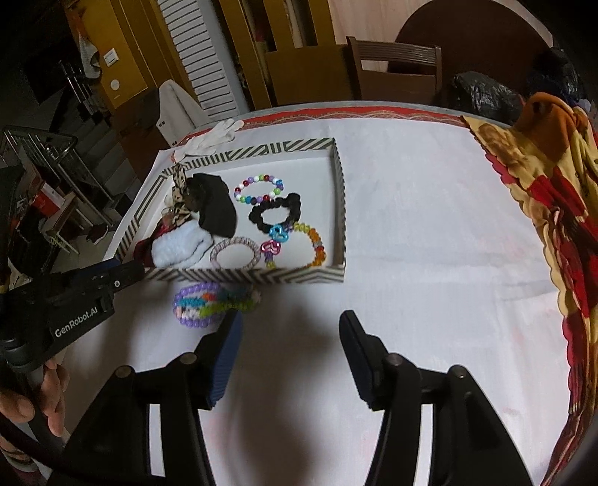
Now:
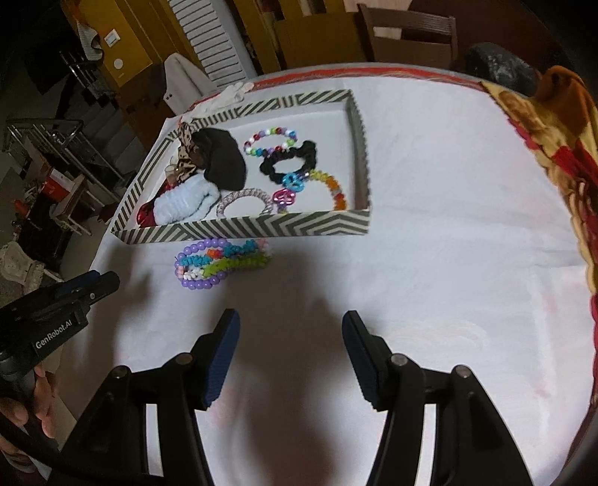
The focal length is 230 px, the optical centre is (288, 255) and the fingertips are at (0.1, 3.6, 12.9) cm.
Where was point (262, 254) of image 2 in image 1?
[252, 300]
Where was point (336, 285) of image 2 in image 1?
[317, 325]
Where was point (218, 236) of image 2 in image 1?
[212, 280]
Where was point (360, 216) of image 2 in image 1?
[336, 270]
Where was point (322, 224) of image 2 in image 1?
[303, 276]
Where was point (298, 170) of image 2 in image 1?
[283, 222]
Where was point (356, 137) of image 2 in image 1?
[337, 189]
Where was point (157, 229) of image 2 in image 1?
[156, 271]
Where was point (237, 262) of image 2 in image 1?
[230, 305]
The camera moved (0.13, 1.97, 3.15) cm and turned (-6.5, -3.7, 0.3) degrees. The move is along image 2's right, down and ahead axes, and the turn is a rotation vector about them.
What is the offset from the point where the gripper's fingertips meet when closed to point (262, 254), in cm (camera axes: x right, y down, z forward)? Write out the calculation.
Match in image 1: (252, 300)
Lens distortion: small
Without the rotation = (252, 300) rotated by (6.5, 3.7, -0.3) degrees = (268, 273)
Shift in y = 273 - 254 = 19 px
Pixels from centre = 273 - 255 = 18 px
Depth = (focal length * move down - pixels from centre * move ahead) / shift = (230 * 1.97 - 18 * 3.15) / 19 = (453.1 - 56.7) / 19 = 396.4 / 19 = 20.9 cm
Right of the camera = (x - centre x) * depth / focal length = (262 - 288) * 20.9 / 230 = -2.4 cm
Down from the camera = (y - centre y) * depth / focal length = (254 - 255) * 20.9 / 230 = -0.1 cm
From the fingertips = (right, down, depth) - fingertips = (-2.4, -0.1, 20.9) - (0.1, 3.6, 12.9) = (-2.5, -3.7, 8.0) cm
Between the fingers? no
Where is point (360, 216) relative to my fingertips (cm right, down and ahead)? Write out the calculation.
Match in image 1: (336, 270)
Lens distortion: small
Without the rotation = (336, 270) rotated by (6.5, 3.7, -0.3) degrees = (352, 244)
Shift in y = 244 - 216 = 28 px
Pixels from centre = 244 - 255 = -11 px
Depth = (focal length * move down - pixels from centre * move ahead) / shift = (230 * 1.97 - (-11) * 3.15) / 28 = (453.1 - (-34.65)) / 28 = 487.75 / 28 = 17.4 cm
Right of the camera: about 5.7 cm
Down from the camera: about -3.2 cm
From the fingertips = (right, down, depth) - fingertips = (5.7, -3.2, 17.4) - (0.1, 3.6, 12.9) = (5.6, -6.8, 4.5) cm
Between the fingers? no
